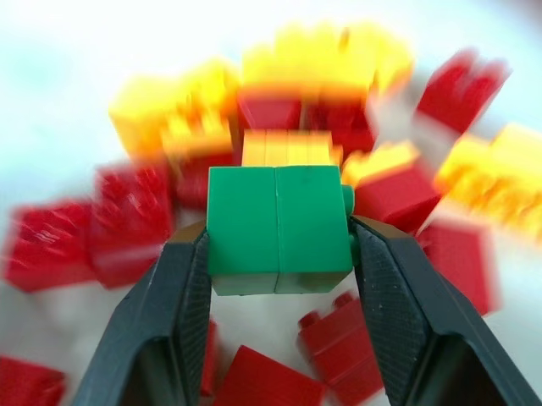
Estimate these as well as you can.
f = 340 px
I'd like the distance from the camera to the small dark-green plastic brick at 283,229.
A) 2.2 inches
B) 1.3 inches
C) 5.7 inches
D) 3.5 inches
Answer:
D
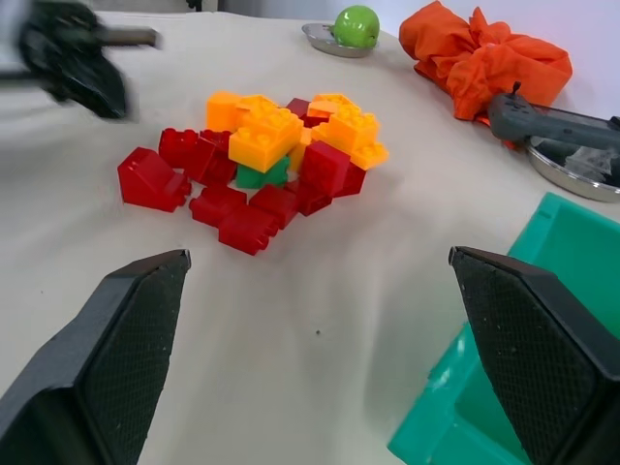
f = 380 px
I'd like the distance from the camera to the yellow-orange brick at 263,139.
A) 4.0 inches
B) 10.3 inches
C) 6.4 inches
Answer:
B
